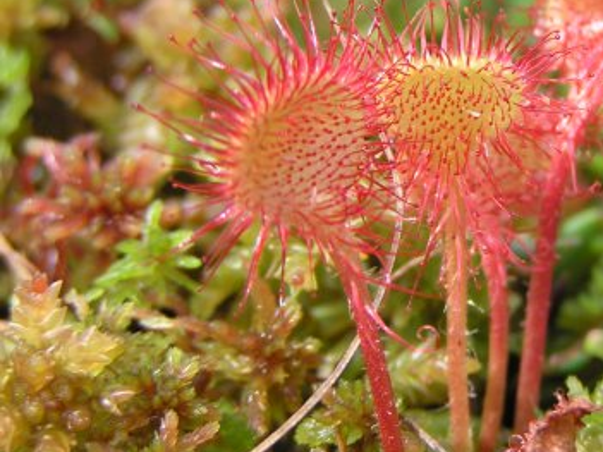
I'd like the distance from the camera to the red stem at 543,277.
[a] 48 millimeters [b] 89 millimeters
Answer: b
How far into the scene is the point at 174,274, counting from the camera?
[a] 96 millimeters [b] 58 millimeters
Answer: a
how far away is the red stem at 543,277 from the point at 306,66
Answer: 19 millimeters
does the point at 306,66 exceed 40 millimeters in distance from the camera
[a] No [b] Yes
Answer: b
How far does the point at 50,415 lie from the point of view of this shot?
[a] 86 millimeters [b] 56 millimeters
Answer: a
